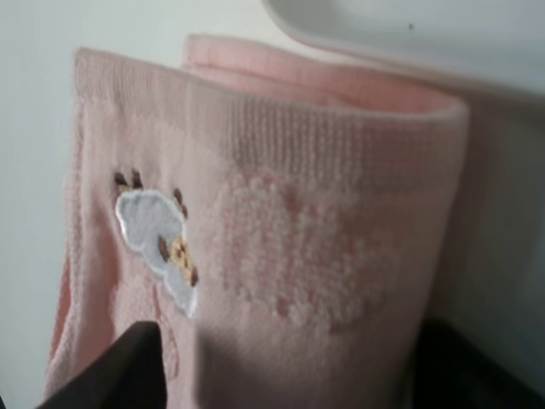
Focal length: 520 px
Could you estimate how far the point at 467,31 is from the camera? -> 9.3 centimetres
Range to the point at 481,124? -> 9.3 centimetres
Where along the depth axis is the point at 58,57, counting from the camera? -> 23.5 centimetres
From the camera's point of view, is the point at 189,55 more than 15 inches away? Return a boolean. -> false
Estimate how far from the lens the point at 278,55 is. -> 12.5 centimetres
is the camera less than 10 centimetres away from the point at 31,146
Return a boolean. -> false
